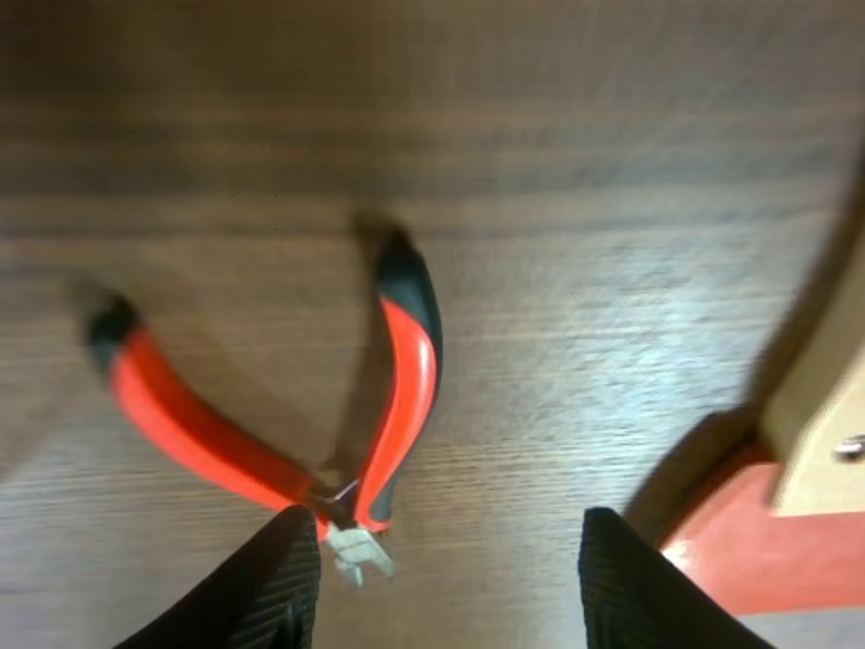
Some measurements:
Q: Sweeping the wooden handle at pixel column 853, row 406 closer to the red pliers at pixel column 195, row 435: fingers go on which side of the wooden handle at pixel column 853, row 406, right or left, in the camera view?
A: right
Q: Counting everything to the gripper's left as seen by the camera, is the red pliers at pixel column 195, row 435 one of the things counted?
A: yes
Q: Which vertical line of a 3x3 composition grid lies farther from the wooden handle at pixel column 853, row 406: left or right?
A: left
